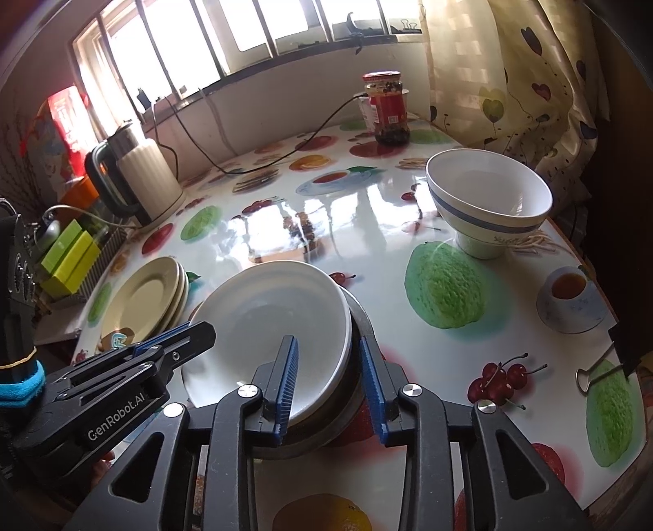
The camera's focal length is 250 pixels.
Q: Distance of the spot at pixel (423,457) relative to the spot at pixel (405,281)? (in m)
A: 0.168 m or so.
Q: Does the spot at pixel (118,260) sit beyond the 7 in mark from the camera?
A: yes
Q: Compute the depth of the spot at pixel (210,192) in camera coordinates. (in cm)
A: Roughly 46.4 cm.
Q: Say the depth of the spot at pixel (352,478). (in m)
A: About 0.119 m from the camera.
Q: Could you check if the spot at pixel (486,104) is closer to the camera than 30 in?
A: yes
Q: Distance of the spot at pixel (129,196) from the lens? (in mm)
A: Somewhere near 381 mm.
